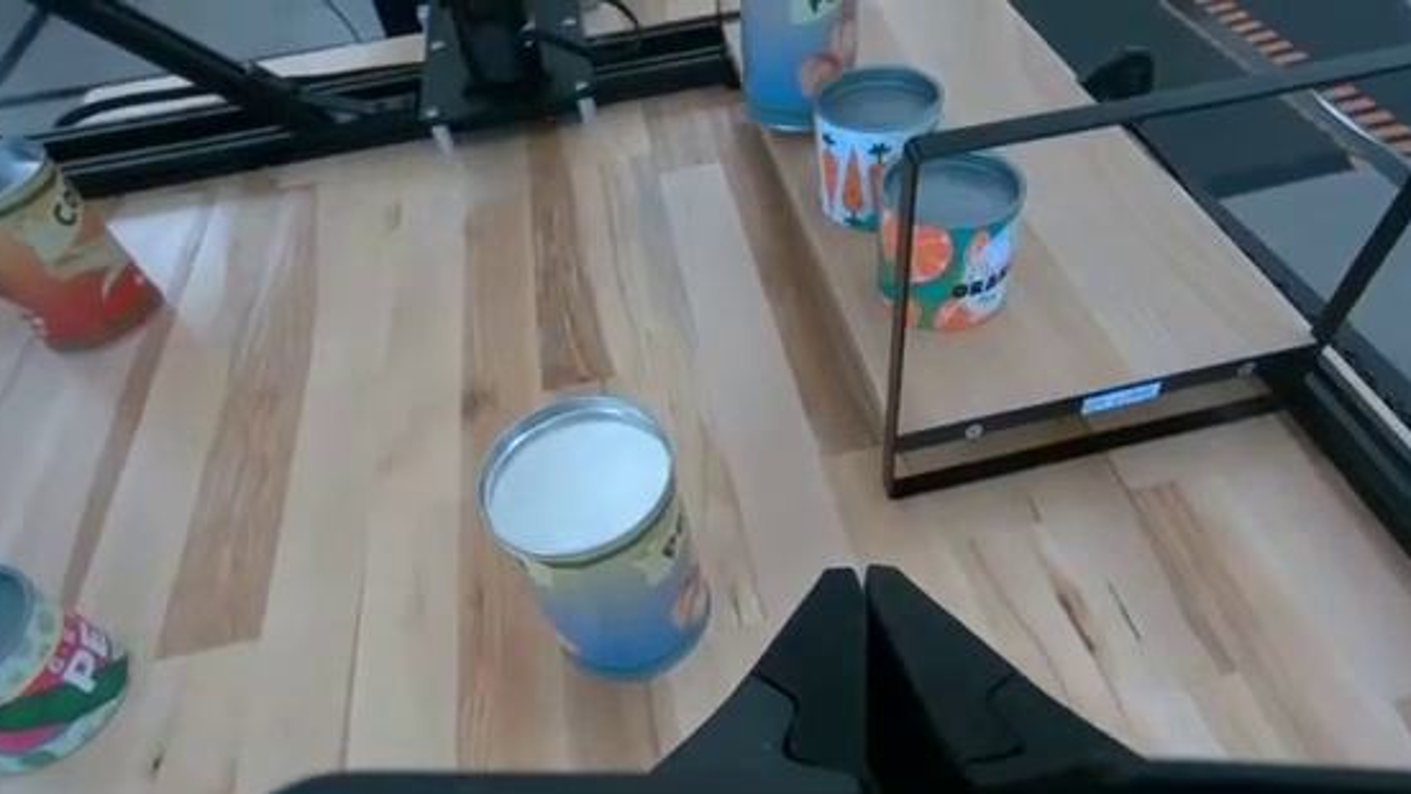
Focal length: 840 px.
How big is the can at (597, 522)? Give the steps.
Actual span ≈ 11.3 cm
Edge pixels: (541, 410), (668, 664)
Apparent span = √((668 - 541)² + (664 - 410)²) = 284 px
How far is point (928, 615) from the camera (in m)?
0.089
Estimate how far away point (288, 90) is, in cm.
58.4
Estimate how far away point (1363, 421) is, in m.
0.372
